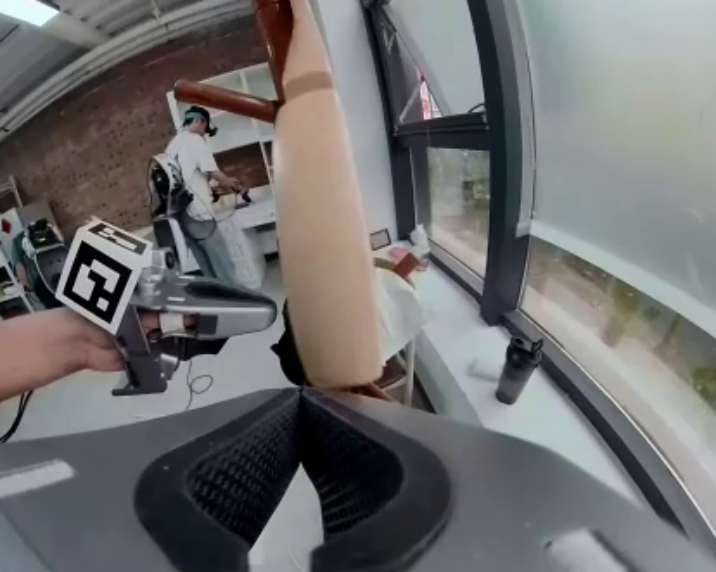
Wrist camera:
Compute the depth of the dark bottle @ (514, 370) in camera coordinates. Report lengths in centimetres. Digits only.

66.1

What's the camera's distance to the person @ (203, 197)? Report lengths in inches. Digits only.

60.9

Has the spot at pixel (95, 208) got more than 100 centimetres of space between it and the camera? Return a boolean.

true

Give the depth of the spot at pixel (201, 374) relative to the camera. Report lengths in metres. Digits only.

1.403

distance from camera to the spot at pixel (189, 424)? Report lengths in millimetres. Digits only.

63

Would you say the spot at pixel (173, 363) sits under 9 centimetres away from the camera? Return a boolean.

false

